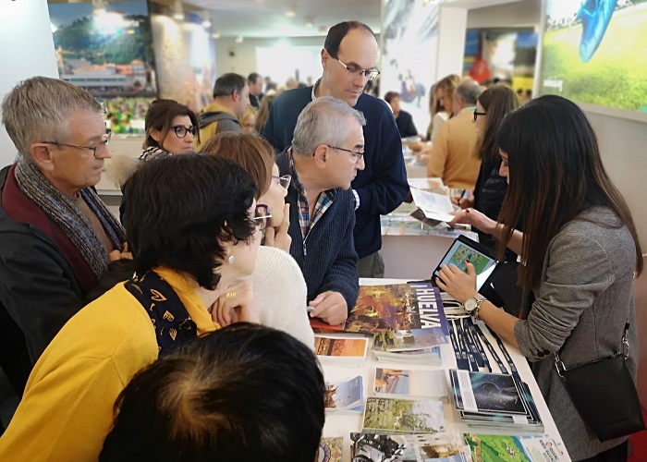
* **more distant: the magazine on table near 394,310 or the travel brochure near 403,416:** magazine on table
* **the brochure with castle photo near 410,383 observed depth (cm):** 151
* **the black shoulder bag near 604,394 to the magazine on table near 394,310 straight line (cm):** 59
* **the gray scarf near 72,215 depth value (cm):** 163
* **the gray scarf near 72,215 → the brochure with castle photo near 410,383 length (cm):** 97
